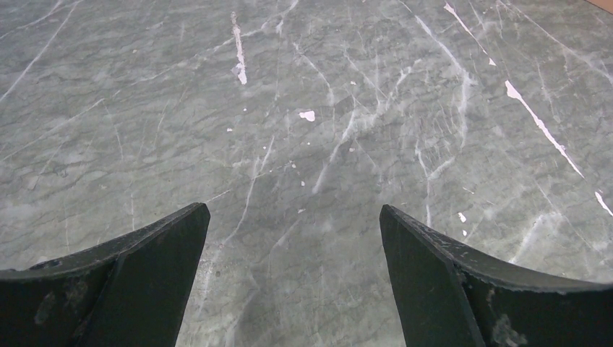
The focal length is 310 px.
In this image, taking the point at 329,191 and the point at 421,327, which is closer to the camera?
the point at 421,327

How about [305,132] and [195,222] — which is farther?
[305,132]

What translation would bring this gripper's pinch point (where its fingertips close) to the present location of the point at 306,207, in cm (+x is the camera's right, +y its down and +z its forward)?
(0.7, 0.4, 6.3)

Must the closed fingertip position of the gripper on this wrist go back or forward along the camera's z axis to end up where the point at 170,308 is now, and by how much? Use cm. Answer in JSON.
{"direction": "back", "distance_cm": 3.7}

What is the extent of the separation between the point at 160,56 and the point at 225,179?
152 mm

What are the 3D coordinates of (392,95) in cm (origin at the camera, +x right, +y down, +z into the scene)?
(7.3, -6.7, 26.3)

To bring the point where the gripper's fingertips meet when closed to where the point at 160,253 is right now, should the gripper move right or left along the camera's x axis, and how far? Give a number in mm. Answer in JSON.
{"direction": "left", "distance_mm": 43}

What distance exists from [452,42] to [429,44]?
0.078ft

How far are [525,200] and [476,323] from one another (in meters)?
0.19

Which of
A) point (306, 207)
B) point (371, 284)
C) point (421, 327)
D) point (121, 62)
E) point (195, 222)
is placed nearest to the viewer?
point (421, 327)

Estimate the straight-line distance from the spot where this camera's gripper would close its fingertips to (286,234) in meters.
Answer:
0.06

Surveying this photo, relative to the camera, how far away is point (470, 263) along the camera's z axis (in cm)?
8.0

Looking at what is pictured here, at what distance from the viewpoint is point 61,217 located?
0.21 metres

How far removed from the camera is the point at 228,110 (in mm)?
255

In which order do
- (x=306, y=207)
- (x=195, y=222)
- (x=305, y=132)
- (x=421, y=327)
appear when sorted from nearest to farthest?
1. (x=421, y=327)
2. (x=195, y=222)
3. (x=306, y=207)
4. (x=305, y=132)

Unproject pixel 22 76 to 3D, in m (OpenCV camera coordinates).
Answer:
(-0.251, -0.087, 0.274)

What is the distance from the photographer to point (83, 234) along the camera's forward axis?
203 mm

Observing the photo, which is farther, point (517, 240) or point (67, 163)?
point (67, 163)

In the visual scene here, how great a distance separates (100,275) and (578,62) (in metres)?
0.39

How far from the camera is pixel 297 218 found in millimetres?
209

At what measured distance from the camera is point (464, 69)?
0.28 meters

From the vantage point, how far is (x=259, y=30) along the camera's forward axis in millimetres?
306

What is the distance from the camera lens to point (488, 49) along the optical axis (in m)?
0.29

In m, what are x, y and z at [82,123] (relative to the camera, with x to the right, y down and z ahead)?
(-0.180, -0.041, 0.248)

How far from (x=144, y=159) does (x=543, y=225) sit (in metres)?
0.28

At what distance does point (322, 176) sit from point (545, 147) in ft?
0.57

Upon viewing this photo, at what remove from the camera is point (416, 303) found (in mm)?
103
